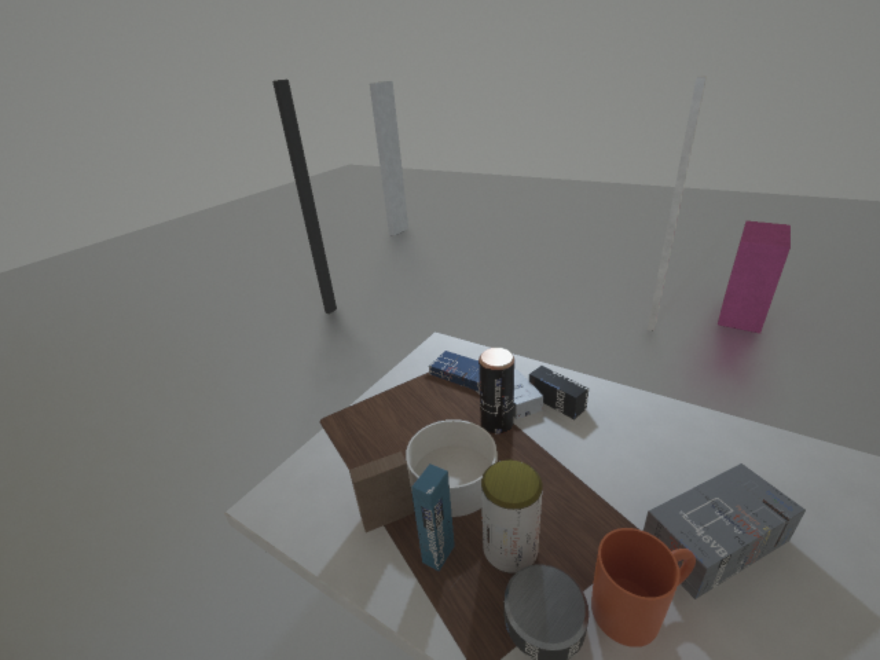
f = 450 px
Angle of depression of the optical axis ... 31°
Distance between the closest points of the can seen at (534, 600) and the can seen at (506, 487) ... 0.4 inches
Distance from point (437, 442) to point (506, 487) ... 8.6 inches
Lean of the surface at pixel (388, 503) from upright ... 0°
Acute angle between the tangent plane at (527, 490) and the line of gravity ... 89°
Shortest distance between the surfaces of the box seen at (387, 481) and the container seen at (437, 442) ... 0.3 inches
